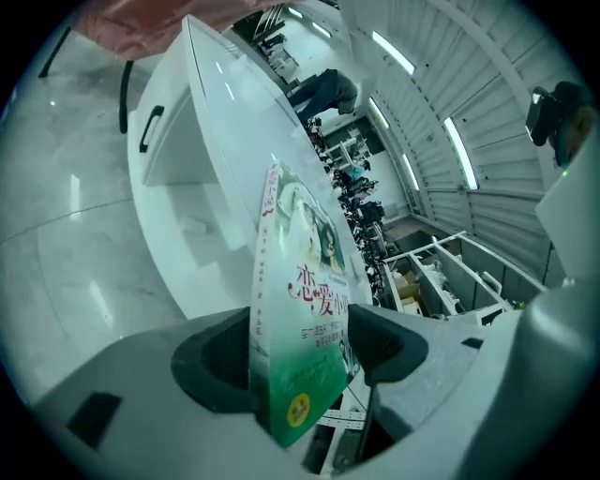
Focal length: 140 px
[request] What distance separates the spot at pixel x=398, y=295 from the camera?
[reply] 133.3 cm
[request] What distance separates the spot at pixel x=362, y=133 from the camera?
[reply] 437.5 cm
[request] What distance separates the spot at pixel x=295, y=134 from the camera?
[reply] 34.2 cm
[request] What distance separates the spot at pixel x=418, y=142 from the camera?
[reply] 283.1 cm
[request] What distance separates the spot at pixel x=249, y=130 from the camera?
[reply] 14.8 cm
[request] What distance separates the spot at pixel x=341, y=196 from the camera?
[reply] 146.1 cm
